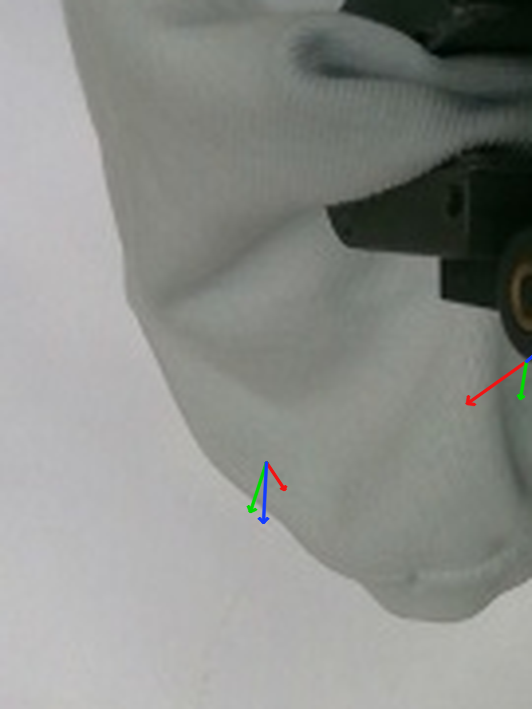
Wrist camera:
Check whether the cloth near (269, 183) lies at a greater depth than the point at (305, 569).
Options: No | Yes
No
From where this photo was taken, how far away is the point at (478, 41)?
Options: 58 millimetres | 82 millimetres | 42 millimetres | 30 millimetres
82 millimetres
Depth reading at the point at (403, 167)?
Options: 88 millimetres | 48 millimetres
88 millimetres
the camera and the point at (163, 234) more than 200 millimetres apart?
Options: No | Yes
No
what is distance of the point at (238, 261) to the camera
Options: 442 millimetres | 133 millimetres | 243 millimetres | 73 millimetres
133 millimetres
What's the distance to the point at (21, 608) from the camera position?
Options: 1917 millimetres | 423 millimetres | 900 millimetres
423 millimetres
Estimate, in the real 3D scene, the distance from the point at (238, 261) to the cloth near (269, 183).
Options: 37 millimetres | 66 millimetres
37 millimetres
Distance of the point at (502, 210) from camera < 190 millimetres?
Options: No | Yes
Yes
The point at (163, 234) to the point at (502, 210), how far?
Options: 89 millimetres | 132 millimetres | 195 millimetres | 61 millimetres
61 millimetres
